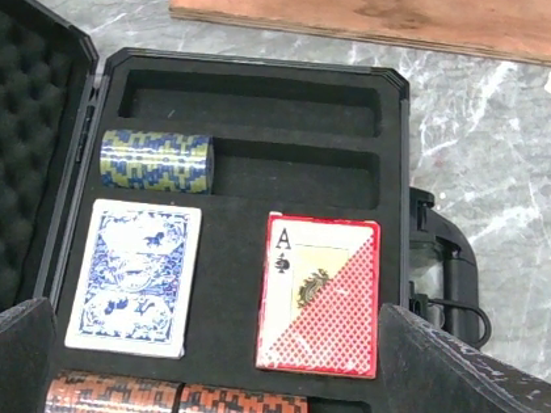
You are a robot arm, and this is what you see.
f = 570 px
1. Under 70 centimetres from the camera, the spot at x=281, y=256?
Yes
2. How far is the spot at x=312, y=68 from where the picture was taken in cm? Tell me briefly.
About 40.0 centimetres from the camera.
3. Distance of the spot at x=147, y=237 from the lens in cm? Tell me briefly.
33.2 centimetres or so.
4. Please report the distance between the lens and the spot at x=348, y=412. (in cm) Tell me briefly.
About 31.5 centimetres from the camera.
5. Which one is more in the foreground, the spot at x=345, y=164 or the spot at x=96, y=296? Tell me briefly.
The nearer one is the spot at x=96, y=296.
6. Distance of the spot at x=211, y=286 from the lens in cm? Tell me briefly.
About 32.7 centimetres.
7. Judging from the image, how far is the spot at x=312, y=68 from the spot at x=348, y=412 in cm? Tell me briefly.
22.7 centimetres or so.
